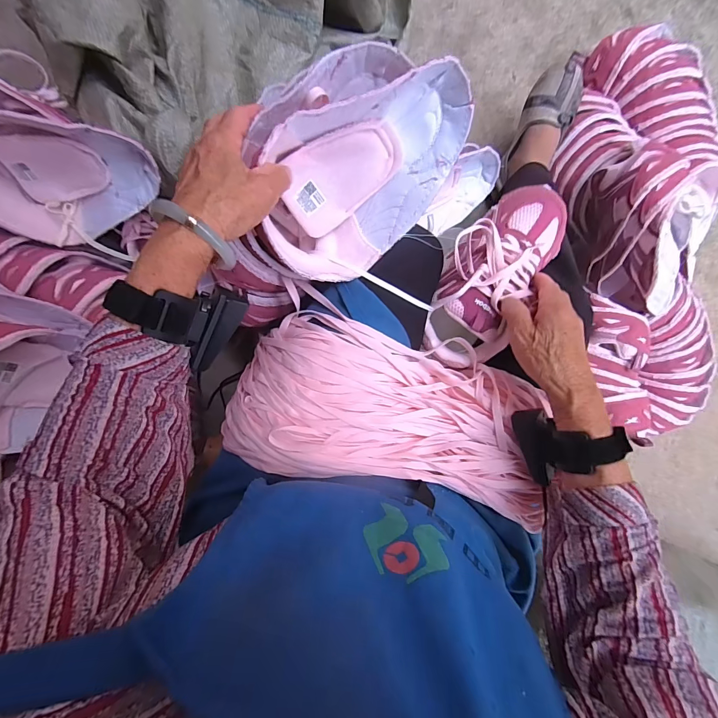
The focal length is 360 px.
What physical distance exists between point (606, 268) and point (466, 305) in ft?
1.247

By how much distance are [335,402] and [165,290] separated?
0.175 metres

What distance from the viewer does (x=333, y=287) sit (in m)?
0.385

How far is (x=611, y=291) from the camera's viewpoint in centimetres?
67.0

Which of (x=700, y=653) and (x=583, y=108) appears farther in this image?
(x=583, y=108)

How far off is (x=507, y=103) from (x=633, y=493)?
77.1 cm

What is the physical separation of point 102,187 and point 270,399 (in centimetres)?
34.8

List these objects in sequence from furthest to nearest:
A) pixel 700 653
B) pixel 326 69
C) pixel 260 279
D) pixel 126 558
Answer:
pixel 700 653 → pixel 260 279 → pixel 326 69 → pixel 126 558

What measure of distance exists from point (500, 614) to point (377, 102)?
1.336 feet

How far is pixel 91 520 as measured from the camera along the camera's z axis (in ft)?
0.718

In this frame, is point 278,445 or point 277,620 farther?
point 278,445

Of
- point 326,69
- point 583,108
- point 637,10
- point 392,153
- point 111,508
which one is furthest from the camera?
point 637,10

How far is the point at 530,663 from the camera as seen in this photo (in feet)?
0.748

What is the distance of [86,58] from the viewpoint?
16.64 inches

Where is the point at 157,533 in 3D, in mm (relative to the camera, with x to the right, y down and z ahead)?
(-151, 131, 272)

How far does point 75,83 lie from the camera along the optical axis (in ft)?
1.409

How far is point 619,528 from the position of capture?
28.4cm

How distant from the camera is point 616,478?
0.970 ft

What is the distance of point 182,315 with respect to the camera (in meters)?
0.267

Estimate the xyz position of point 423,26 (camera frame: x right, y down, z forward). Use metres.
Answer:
(0.125, -0.650, 0.711)

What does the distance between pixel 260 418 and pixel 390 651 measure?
227 millimetres

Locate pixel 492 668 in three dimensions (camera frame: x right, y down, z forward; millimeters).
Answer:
(75, 175, 205)
